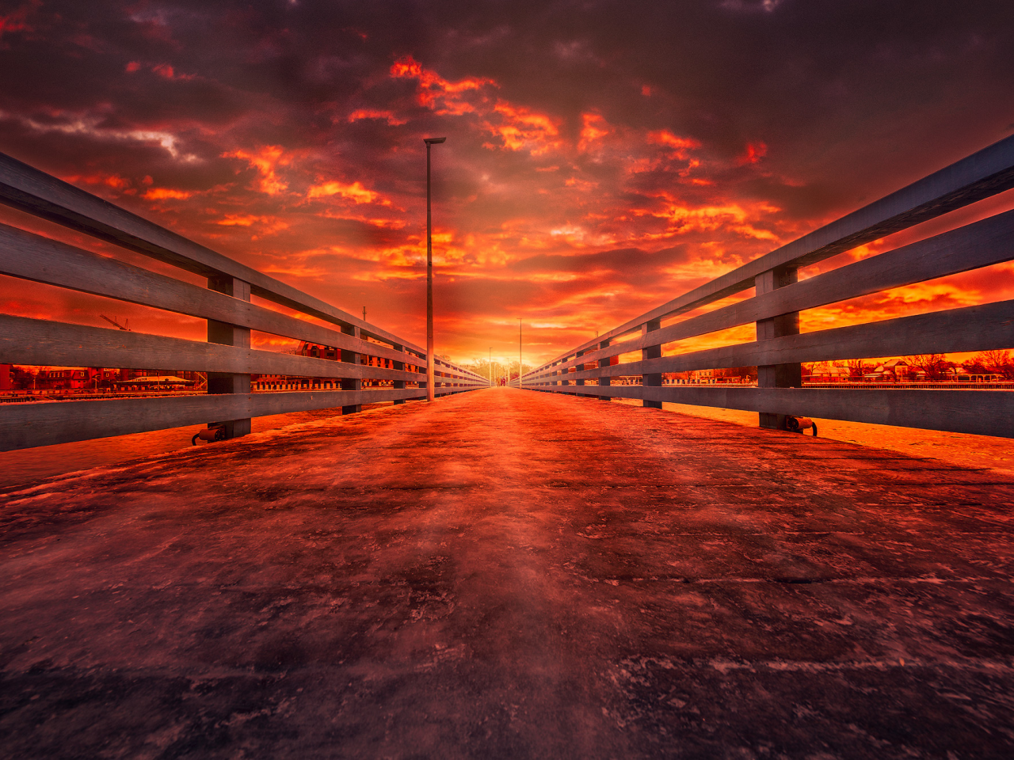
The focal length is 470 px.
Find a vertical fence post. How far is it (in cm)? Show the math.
Position in the image: (777, 332)
Endpoints: (777, 268), (777, 429)
Size in the image = 429 − 268 = 161 px
True size ≈ 117.3 cm
Depth = focal length × true size ÷ size in the image = 470 × 117.3 ÷ 161 = 342.4 cm
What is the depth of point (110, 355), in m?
2.433
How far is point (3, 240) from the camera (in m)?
2.085
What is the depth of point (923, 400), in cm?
236.6
